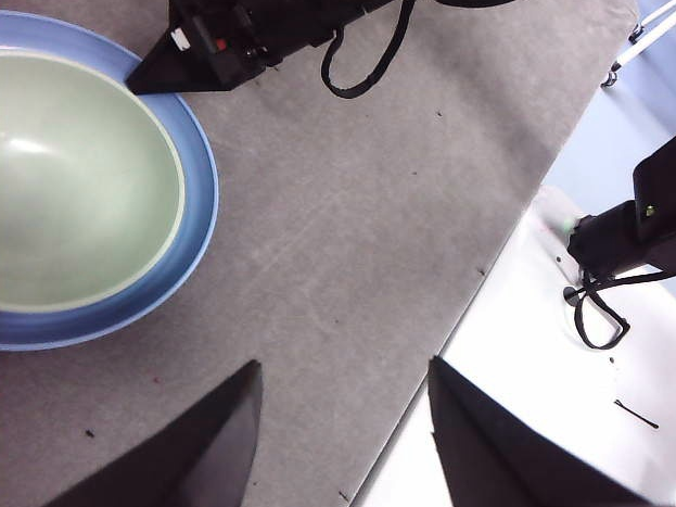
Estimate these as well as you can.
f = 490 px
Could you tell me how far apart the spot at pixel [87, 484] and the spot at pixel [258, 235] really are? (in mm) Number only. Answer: 291
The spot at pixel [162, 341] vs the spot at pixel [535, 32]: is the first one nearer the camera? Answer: yep
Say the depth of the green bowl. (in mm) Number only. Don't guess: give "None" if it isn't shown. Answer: 307
